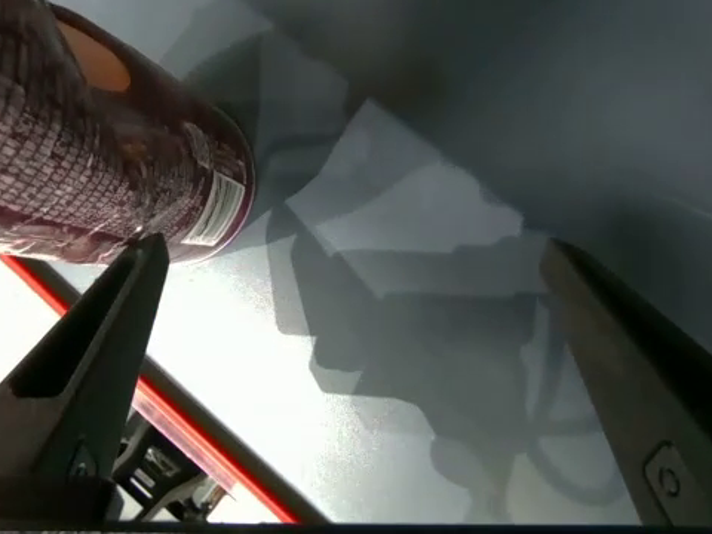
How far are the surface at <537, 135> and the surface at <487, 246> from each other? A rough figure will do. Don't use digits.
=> forty-four millimetres
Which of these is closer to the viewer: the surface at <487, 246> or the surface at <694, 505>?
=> the surface at <694, 505>
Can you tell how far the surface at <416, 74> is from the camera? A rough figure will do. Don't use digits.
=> one hundred eighty-six millimetres
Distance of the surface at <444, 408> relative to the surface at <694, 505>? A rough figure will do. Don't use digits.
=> one hundred twelve millimetres
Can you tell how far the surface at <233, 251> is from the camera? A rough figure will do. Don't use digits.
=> one hundred ninety-two millimetres
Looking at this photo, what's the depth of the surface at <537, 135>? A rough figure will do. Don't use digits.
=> one hundred eighty millimetres
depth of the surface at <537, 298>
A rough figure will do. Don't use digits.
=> one hundred seventy-nine millimetres
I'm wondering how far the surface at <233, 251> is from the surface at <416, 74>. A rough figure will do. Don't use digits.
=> ninety-eight millimetres
